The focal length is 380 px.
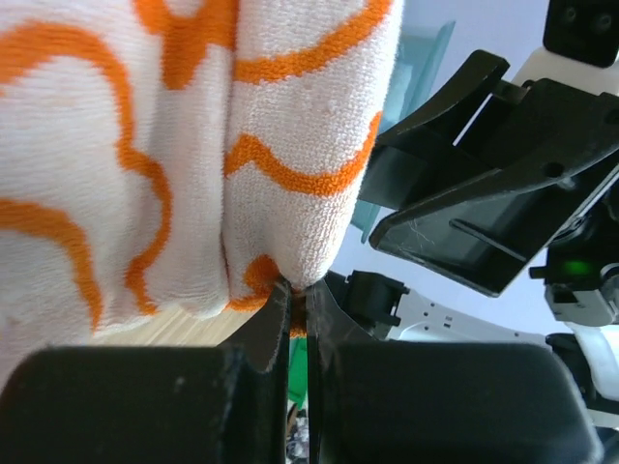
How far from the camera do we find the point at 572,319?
0.967 feet

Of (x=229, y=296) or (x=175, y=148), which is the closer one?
(x=175, y=148)

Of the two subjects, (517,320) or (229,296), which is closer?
(229,296)

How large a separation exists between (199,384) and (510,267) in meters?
0.183

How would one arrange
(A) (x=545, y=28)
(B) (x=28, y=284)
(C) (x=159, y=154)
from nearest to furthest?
(B) (x=28, y=284), (C) (x=159, y=154), (A) (x=545, y=28)

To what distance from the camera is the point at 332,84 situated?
0.105 m

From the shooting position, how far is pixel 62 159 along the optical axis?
0.293 ft

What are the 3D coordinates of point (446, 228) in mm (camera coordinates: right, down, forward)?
(60, -2, 168)

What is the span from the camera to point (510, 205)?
6.91 inches

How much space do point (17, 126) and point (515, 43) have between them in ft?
2.327

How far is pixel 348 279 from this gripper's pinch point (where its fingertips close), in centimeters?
41.8

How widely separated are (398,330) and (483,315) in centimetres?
28.6

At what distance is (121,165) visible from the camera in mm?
107

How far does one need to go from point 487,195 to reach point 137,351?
158mm

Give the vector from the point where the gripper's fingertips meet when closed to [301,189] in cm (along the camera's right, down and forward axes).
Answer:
(0.1, -3.2, -3.2)

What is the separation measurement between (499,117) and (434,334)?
35.2cm

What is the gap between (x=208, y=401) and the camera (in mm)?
31

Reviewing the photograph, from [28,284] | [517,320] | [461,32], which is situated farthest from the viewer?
[517,320]

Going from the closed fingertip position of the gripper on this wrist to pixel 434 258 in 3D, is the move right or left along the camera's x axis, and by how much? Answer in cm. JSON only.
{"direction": "right", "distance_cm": 6.1}

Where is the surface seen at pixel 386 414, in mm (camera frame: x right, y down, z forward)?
(6, 15, 31)

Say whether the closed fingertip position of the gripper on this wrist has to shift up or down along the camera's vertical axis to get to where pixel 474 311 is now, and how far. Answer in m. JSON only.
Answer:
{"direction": "down", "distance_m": 0.127}

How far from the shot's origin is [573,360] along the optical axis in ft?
1.475

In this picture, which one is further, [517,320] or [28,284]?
[517,320]

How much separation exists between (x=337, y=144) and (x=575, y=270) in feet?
0.800

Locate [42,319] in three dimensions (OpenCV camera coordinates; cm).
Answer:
(-7.3, 2.3, 10.2)

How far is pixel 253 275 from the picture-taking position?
0.142 m

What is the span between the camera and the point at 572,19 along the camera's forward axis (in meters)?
0.192
